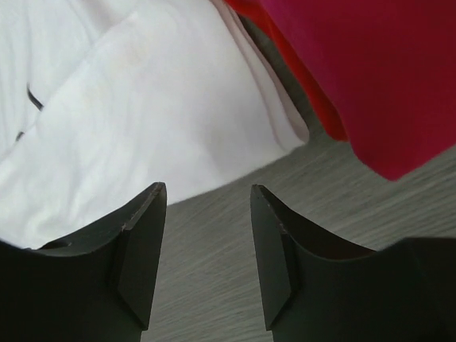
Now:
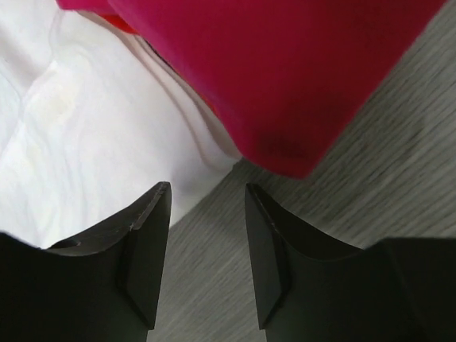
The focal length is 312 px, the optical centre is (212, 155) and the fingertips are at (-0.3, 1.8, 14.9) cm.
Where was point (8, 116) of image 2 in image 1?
[67, 52]
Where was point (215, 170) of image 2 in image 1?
[280, 147]
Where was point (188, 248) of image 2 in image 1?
[230, 206]
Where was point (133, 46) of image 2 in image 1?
[227, 19]
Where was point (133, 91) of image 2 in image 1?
[214, 60]
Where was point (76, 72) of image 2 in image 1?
[158, 29]
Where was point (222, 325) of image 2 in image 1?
[241, 274]
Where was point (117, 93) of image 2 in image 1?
[198, 58]
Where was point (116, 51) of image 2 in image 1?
[210, 20]
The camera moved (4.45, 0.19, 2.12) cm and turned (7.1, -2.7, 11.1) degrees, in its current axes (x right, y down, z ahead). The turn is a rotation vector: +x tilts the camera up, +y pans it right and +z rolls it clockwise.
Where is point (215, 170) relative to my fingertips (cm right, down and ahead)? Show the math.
In image 1: (280, 147)
Lens distortion: small
Corrected for the turn = (280, 147) rotated by (-7.1, 2.7, -11.1) degrees = (297, 171)
Shift in x = 297 - 215 = 82 px
Pixels from centre = 297 - 212 = 85 px
Depth = (focal length * move right - pixels from centre * move ahead) / shift = (312 * 4.45 - 85 * 2.12) / 82 = (1388.4 - 180.2) / 82 = 1208.2 / 82 = 14.7 cm
Right of the camera = (x - centre x) * depth / focal length = (215 - 212) * 14.7 / 312 = 0.1 cm
Down from the camera = (y - centre y) * depth / focal length = (170 - 155) * 14.7 / 312 = 0.7 cm
Offset = (right, down, depth) - fingertips = (0.1, 0.7, 14.7) - (-0.3, 1.8, 14.9) = (0.4, -1.1, -0.2) cm
If I closed now, would that point be between the fingertips? maybe
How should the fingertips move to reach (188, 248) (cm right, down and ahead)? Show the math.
In image 1: (230, 206)
Lens distortion: small
Corrected for the turn = (230, 206) rotated by (-7.1, 2.7, -11.1) degrees = (259, 241)
Shift in x = 259 - 188 = 71 px
Pixels from centre = 259 - 212 = 47 px
Depth = (focal length * move right - pixels from centre * move ahead) / shift = (312 * 4.45 - 47 * 2.12) / 71 = (1388.4 - 99.64) / 71 = 1288.76 / 71 = 18.2 cm
Right of the camera = (x - centre x) * depth / focal length = (188 - 212) * 18.2 / 312 = -1.4 cm
Down from the camera = (y - centre y) * depth / focal length = (248 - 155) * 18.2 / 312 = 5.4 cm
Offset = (right, down, depth) - fingertips = (-1.4, 5.4, 18.2) - (-0.3, 1.8, 14.9) = (-1.1, 3.6, 3.3) cm
If I closed now, would that point be between the fingertips? no
